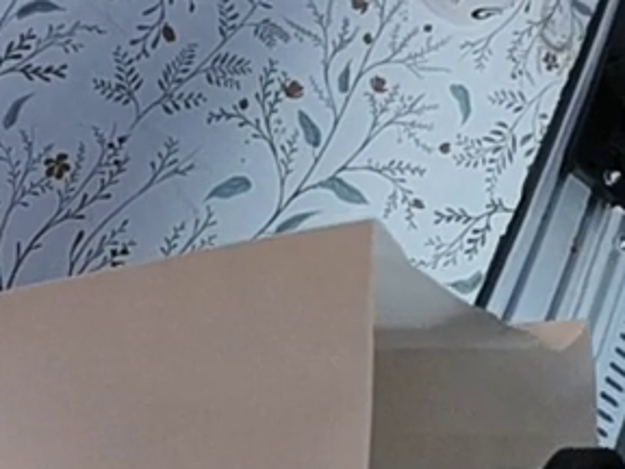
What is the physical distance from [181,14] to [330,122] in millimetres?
109

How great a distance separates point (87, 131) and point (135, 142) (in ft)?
0.088

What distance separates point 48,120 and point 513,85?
0.302 meters

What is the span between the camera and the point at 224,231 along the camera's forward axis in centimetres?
39.4

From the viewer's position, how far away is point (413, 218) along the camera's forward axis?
435mm

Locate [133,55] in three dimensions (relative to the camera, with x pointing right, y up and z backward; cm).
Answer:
(-10.1, 10.1, -40.1)

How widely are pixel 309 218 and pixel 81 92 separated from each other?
0.144 meters

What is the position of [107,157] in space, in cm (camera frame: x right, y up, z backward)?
(-10.9, 4.1, -38.3)

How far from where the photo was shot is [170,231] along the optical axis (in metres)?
0.384

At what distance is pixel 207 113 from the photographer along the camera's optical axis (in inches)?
16.04

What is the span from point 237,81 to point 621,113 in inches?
11.02

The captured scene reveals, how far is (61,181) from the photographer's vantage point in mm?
371

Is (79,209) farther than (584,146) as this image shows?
No

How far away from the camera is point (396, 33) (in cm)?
46.4

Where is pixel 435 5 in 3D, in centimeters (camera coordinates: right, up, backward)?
(8.1, 15.2, -47.2)

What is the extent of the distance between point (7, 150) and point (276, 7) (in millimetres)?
183

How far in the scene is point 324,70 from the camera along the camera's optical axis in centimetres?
43.9

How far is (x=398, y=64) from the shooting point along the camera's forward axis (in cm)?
45.9

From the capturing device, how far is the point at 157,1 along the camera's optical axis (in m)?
0.414
